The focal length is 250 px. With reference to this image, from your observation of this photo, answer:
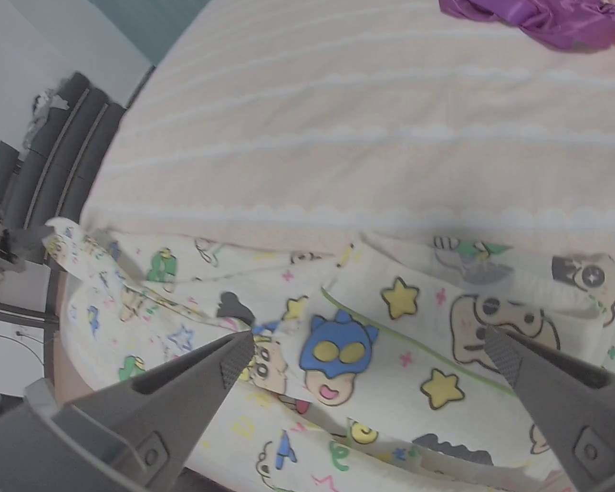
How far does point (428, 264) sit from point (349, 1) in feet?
1.305

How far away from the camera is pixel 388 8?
225mm

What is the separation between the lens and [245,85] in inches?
11.23

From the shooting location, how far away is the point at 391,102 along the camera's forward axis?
187 mm

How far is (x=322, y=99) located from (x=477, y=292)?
217mm

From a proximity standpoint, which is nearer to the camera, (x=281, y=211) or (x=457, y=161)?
(x=457, y=161)

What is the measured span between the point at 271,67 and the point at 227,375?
0.333 metres

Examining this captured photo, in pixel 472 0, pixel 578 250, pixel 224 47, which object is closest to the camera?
pixel 578 250

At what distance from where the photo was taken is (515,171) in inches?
5.14

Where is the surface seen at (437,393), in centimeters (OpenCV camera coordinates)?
(6.2, 7.8, 10.7)

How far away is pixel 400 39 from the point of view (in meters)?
0.202

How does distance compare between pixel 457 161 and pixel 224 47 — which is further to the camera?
pixel 224 47

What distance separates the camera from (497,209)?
0.436 feet

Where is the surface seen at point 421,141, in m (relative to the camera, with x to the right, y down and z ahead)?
(0.087, -0.081, 0.167)

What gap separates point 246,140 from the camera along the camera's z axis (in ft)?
0.820

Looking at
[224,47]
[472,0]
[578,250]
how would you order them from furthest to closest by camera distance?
[224,47] > [472,0] > [578,250]

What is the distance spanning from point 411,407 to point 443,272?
7.7cm

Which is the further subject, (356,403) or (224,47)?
(224,47)

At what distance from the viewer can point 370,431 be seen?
12.9 cm

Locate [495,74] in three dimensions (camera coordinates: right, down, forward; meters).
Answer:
(0.165, -0.155, 0.148)

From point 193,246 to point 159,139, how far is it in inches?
9.30

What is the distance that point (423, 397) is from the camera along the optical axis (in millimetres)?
109

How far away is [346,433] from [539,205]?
19.6 cm
